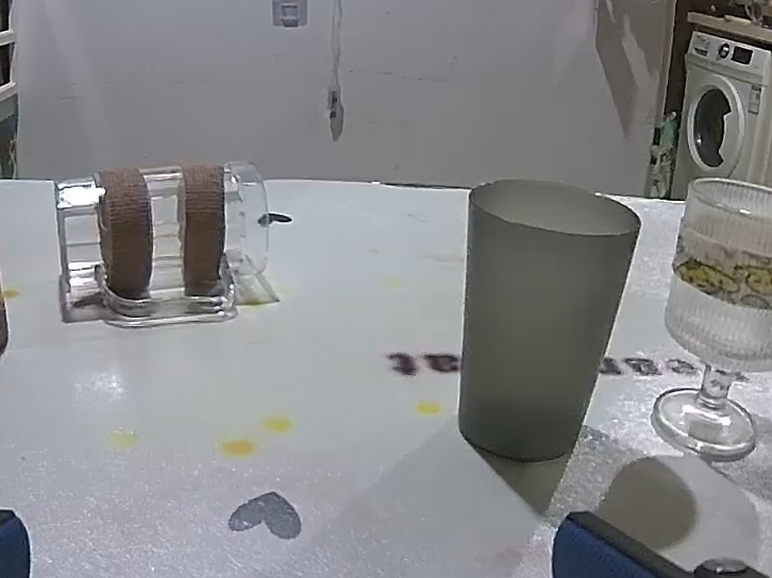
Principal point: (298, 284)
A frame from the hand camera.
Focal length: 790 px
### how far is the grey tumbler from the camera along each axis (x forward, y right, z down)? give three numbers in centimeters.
(30.0, 10.3, -3.1)

